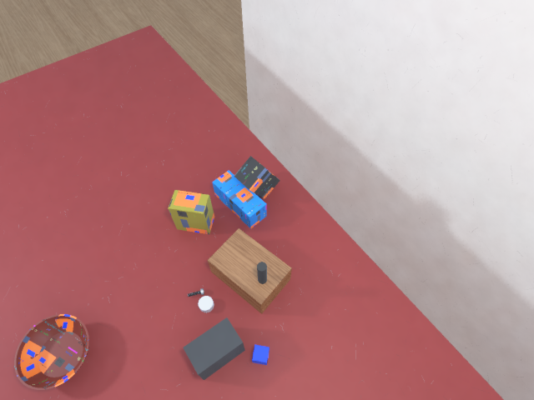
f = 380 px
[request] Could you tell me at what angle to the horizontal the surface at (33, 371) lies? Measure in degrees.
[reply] 52
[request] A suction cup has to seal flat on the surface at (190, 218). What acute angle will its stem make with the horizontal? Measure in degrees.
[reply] 0
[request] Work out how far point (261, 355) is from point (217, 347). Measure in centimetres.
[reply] 7
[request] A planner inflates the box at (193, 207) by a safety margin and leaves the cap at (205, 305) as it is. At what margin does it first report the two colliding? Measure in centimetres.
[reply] 12
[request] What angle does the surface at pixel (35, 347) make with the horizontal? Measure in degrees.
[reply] 52
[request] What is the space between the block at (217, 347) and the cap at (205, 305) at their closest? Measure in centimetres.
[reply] 4
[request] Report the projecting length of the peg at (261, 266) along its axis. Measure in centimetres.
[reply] 5
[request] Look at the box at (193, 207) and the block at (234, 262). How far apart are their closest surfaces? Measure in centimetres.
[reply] 5
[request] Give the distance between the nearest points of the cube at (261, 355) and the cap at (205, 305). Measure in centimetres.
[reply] 10
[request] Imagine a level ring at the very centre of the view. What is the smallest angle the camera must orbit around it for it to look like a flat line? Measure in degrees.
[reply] 57
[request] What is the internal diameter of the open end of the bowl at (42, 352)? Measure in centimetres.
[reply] 10
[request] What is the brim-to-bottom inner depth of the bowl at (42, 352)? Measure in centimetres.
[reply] 3
